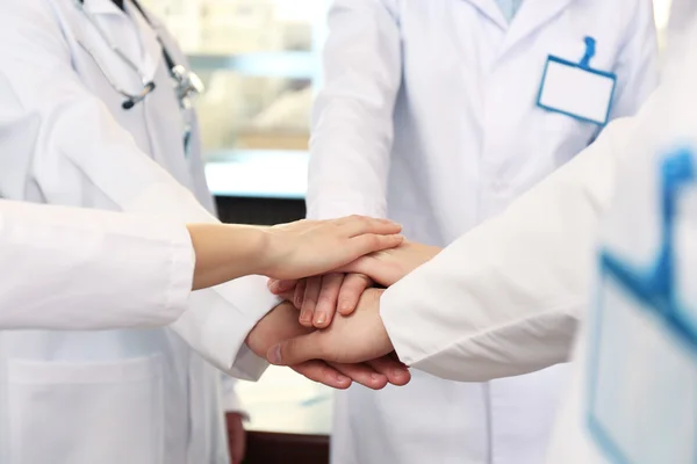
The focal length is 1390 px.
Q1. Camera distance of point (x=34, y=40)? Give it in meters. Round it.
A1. 1.76 m

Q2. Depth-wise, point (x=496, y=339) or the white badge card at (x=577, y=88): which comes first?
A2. point (x=496, y=339)

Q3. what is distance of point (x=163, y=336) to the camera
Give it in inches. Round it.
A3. 75 in

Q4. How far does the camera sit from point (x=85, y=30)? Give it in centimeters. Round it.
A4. 189 cm

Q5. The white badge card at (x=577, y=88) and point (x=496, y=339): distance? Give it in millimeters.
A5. 598 mm

